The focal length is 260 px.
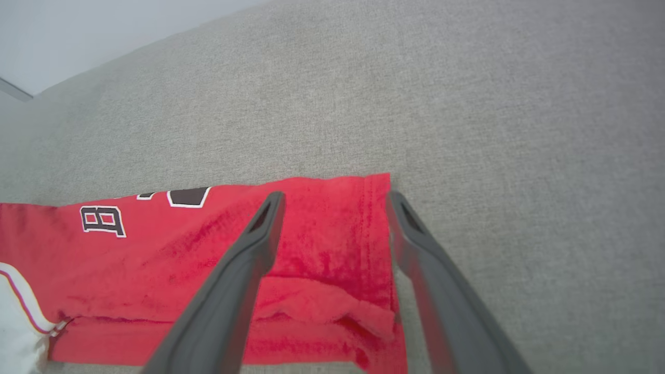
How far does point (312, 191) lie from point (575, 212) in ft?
0.55

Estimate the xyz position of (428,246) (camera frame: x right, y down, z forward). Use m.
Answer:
(0.030, 0.019, 0.078)

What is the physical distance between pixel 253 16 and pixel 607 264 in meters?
0.44

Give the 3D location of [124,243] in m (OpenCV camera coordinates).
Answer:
(-0.181, 0.052, 0.216)

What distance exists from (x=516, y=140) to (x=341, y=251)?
5.66 inches

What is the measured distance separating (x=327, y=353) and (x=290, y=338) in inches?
0.97

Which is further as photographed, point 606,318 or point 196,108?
point 196,108

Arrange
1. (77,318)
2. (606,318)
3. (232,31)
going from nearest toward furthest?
(606,318) < (77,318) < (232,31)

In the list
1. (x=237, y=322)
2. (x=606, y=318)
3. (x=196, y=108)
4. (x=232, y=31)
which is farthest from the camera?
(x=232, y=31)

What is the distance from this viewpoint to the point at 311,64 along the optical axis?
0.837ft

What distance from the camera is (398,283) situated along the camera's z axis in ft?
0.53

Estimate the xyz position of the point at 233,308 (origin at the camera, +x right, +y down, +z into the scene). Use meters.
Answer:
(-0.024, 0.031, 0.062)

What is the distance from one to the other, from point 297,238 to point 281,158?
0.250 feet

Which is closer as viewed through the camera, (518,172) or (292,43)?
(518,172)

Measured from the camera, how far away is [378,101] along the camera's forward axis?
21.4cm

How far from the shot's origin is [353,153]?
0.20m

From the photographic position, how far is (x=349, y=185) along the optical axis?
177mm

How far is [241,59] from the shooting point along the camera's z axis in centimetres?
29.4

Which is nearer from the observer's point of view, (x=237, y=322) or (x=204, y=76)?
(x=237, y=322)

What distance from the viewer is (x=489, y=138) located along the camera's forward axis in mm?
178

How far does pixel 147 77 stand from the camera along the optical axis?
1.124ft

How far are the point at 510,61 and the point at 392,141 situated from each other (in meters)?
0.12

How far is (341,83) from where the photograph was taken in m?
0.23
